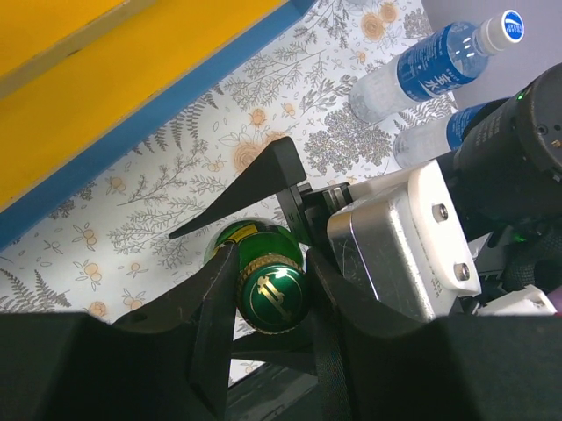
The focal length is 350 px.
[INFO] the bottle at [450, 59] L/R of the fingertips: right
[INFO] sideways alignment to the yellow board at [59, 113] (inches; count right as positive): -5.5
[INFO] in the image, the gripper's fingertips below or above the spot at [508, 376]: above
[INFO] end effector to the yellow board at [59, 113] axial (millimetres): 110
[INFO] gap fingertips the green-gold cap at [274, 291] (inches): 1.0
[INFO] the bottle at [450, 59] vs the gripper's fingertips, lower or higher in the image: higher
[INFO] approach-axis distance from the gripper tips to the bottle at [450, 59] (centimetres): 24.8
